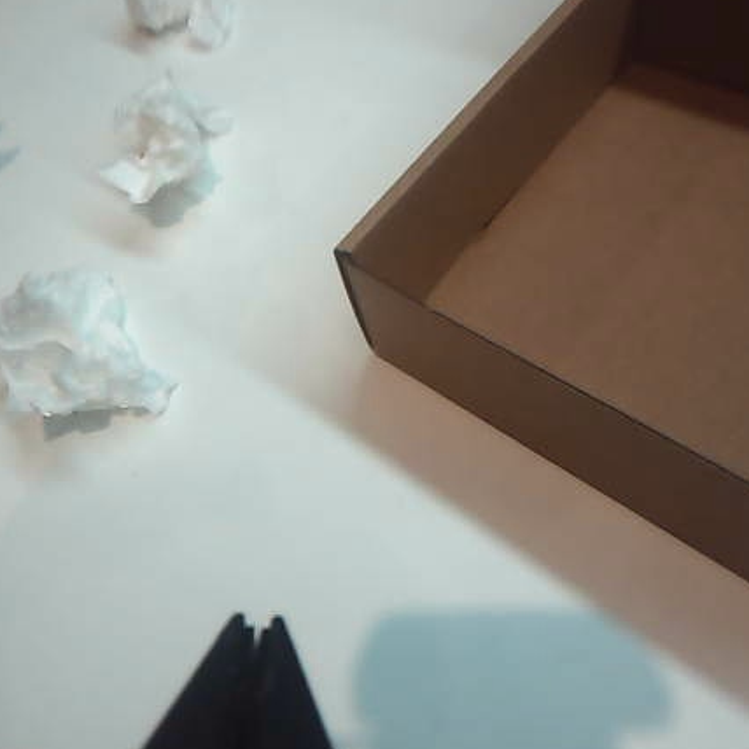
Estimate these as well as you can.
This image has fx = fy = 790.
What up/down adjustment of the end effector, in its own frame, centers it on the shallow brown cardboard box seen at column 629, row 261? down by 0.049 metres
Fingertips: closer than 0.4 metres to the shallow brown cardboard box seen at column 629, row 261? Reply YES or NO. YES
